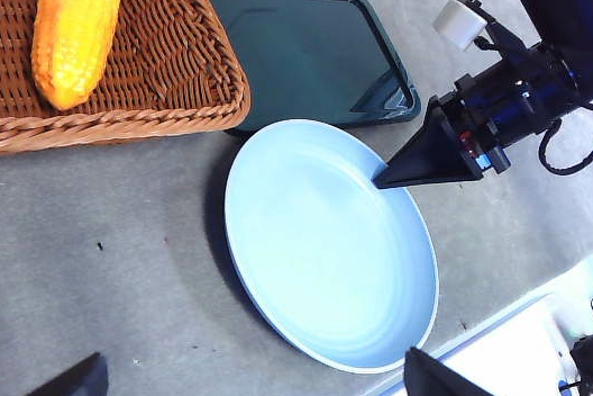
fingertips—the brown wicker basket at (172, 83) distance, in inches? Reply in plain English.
From the end effector fingertips to the brown wicker basket at (172, 83) it is 11.0 inches.
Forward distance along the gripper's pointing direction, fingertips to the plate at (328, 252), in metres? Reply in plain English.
Along where the gripper points, the separation between its tips and the plate at (328, 252) is 0.270 metres.
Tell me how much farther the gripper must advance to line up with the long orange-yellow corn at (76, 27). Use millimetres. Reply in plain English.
Only counting the approach direction, the long orange-yellow corn at (76, 27) is forward of the fingertip plane by 211 millimetres.
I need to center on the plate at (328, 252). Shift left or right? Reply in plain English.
To line up with the plate at (328, 252), the gripper must shift right.
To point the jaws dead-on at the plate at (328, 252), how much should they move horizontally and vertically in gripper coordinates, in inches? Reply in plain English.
To line the gripper up with the plate at (328, 252) in its own frame, it should move 2.2 inches right and 3.1 inches down.
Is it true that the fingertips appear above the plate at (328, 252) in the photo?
No.
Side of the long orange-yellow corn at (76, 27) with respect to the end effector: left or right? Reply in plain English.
Aligning the TCP with the long orange-yellow corn at (76, 27) requires a shift to the left.
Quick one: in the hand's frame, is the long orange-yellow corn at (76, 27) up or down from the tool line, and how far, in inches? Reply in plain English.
For the arm to point straight at the long orange-yellow corn at (76, 27), its up/down shift in the gripper's own frame is 3.3 inches up.
